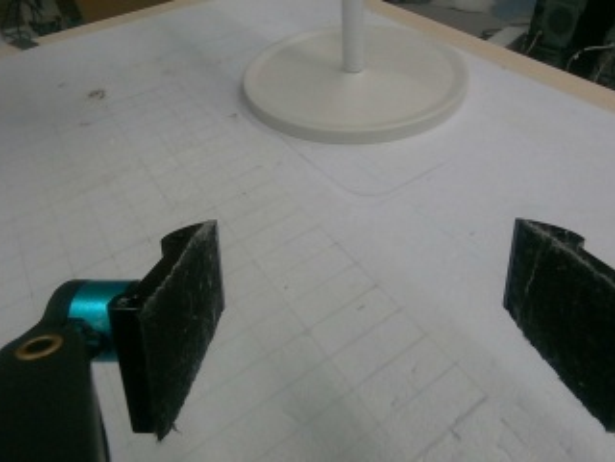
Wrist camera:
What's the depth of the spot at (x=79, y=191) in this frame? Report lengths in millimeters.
315
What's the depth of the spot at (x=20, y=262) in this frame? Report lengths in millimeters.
270
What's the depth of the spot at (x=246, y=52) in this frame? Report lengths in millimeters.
460
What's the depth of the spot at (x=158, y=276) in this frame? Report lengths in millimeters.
78
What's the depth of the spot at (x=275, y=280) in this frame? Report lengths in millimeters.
243
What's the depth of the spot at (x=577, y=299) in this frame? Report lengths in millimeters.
75
